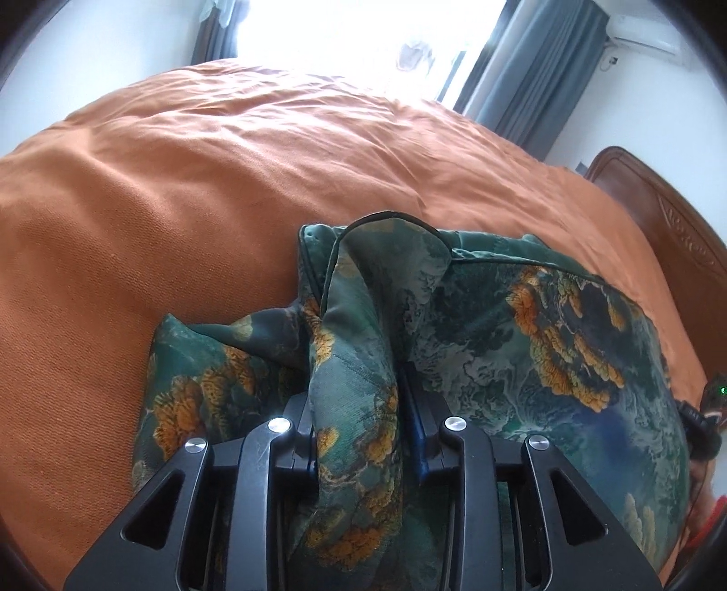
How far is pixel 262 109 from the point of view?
25.8cm

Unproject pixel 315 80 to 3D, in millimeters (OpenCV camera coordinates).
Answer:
(-105, -510, 500)

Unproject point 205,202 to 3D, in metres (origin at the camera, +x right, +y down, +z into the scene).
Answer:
(-0.077, -0.048, 0.118)

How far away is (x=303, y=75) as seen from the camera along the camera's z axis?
52.9 centimetres

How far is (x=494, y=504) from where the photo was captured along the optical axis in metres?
0.043

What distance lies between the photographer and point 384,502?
6.4 cm

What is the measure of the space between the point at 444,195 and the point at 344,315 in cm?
22.3

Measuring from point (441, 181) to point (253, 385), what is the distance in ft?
0.901

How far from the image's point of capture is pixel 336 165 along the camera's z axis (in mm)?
196

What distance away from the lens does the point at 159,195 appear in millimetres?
105

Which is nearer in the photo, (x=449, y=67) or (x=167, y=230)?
(x=167, y=230)

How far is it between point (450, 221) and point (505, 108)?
2243mm

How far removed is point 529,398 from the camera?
13.2 centimetres

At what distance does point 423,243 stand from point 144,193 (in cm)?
14.0

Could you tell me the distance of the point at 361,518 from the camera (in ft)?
0.194

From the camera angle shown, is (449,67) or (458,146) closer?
(458,146)

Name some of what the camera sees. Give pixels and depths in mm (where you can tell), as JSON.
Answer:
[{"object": "dark green padded jacket", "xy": [536, 345], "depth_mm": 141}, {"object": "orange bed cover", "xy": [181, 181], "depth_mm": 118}, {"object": "dark wooden headboard", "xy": [672, 213]}]

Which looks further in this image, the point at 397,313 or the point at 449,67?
the point at 449,67
